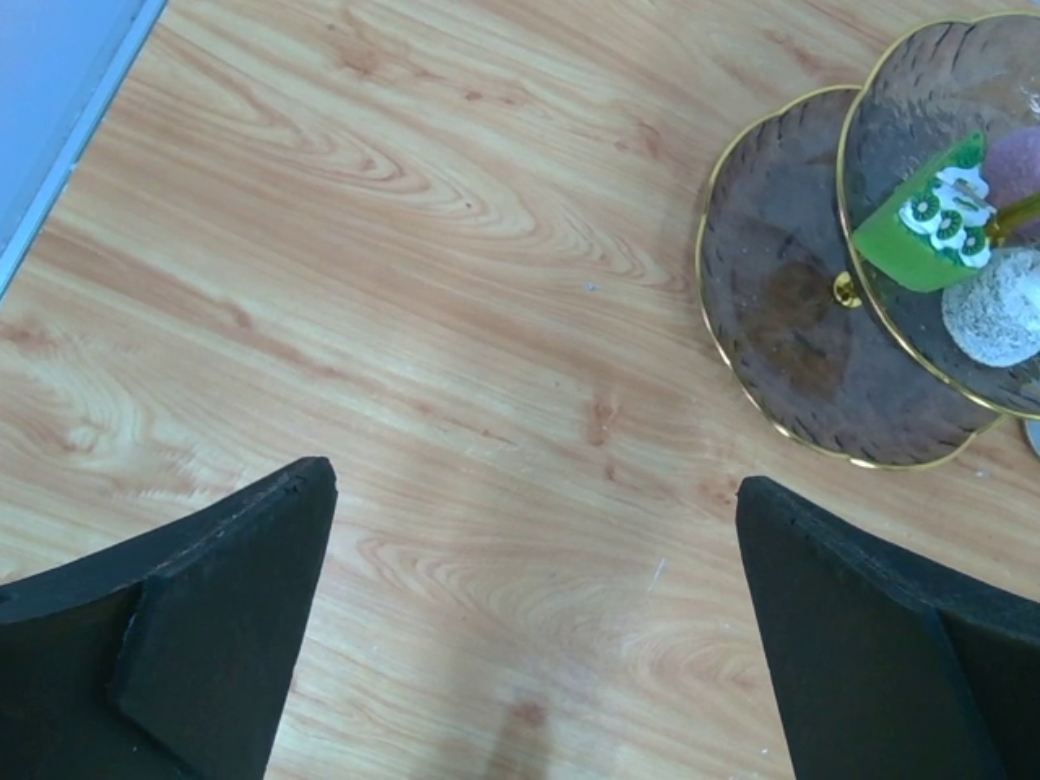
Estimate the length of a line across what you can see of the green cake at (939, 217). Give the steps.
Real size ~ 5.0 cm
Edges: (907, 179), (981, 267)
Size in pixels = sqrt((981 - 907)**2 + (267 - 179)**2) = 115 px
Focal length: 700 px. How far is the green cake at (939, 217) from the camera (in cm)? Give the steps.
Depth = focal length * real size / size in pixels = 700 * 5.0 / 115 = 30.4 cm
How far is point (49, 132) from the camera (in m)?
0.377
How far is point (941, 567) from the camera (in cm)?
9.4
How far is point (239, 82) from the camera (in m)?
0.399
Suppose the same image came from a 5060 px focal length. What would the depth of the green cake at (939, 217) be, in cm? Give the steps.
Depth = focal length * real size / size in pixels = 5060 * 5.0 / 115 = 220.0 cm
